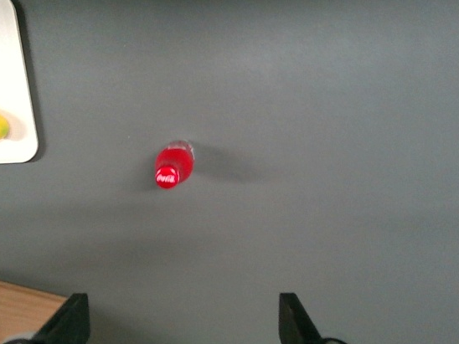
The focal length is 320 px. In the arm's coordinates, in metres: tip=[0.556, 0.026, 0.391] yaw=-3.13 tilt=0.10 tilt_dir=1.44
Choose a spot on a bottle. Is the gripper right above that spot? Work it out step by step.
Bottle: pixel (175, 160)
Spot straight below the gripper: (199, 165)
Gap right in the image ≈ -0.026 m
Gap up in the image ≈ 0.029 m
Image right, in the arm's axes = (cos(yaw), sin(yaw)) = (cos(-3.13), sin(-3.13)) = (-1.000, -0.012)
Image up, in the arm's axes = (-sin(yaw), cos(yaw)) = (0.012, -1.000)
Move = gap right × image right + gap up × image up = -0.026 × (-1.000, -0.012) + 0.029 × (0.012, -1.000) = (0.026, -0.029) m
New position = tip + move = (0.556, 0.026) + (0.026, -0.029) = (0.582, -0.003) m
Distance to move = √(0.026² + (-0.029)²) = 0.039 m
Lined up (within 0.02 m)? 0.039 ≥ 0.02, so no
